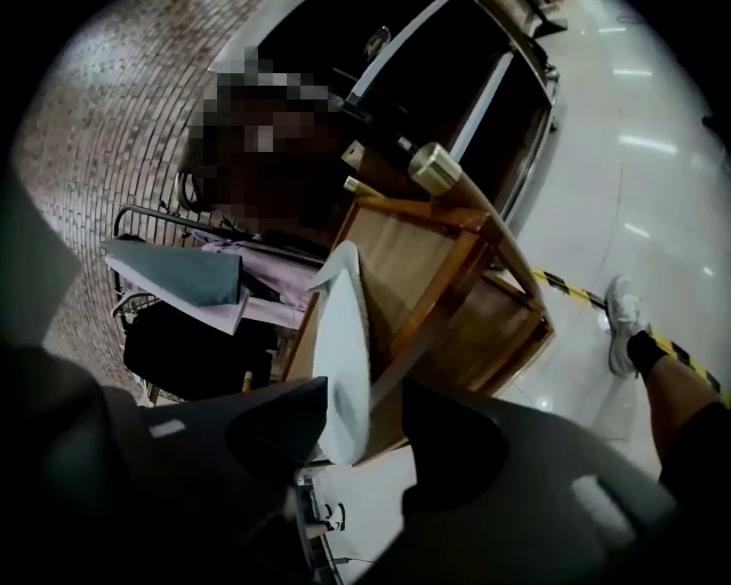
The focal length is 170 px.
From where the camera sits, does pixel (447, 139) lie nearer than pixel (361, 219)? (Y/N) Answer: N
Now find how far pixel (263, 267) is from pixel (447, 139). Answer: 24.8 inches
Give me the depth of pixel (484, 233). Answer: 2.9 inches
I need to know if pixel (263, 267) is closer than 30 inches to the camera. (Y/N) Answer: Y
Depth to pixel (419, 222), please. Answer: 5.4 inches
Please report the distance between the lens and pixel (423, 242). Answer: 5.0 inches
